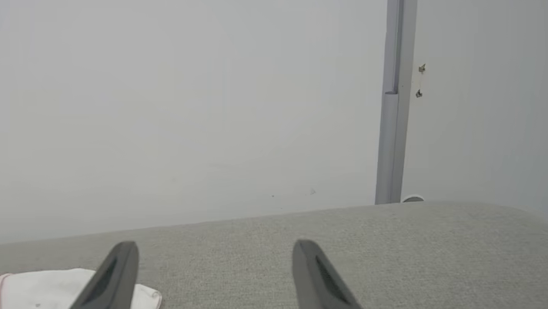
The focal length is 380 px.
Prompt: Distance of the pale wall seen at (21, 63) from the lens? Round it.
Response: Measured from the camera, the pale wall seen at (21, 63) is 19 inches away.

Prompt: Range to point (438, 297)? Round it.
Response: The distance from the camera to point (438, 297) comes out to 12 inches.

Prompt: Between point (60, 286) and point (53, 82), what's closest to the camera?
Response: Comparing point (60, 286) and point (53, 82), the smaller distance from the camera belongs to point (60, 286).

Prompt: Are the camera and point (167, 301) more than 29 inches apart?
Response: no

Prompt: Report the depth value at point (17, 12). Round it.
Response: The z-distance from the camera to point (17, 12) is 18 inches.

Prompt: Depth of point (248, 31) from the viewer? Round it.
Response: Point (248, 31) appears at a camera distance of 21 inches.

